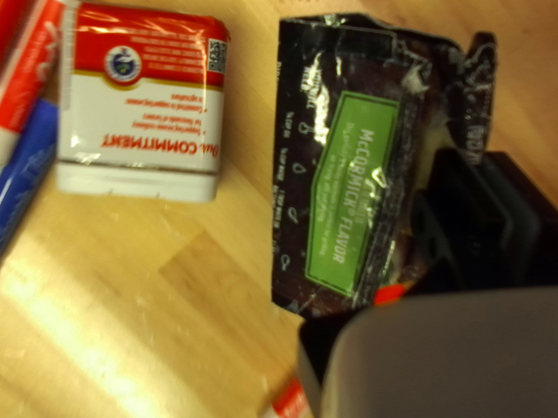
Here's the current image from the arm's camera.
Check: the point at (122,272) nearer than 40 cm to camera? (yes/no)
yes
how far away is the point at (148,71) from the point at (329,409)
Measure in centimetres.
17 cm
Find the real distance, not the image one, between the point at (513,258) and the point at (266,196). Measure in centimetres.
16 cm
